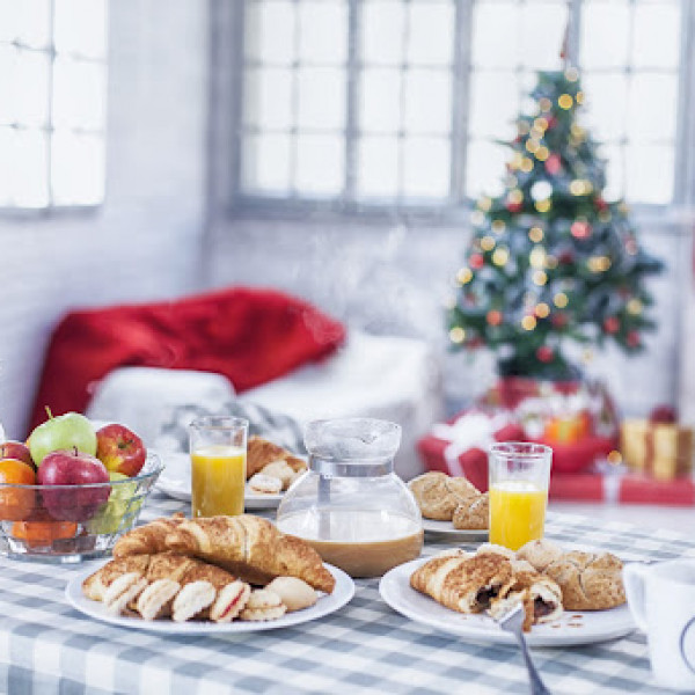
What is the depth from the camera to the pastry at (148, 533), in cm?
149.8
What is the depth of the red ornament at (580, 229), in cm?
546.1
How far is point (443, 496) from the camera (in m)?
1.828
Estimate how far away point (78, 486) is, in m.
1.625
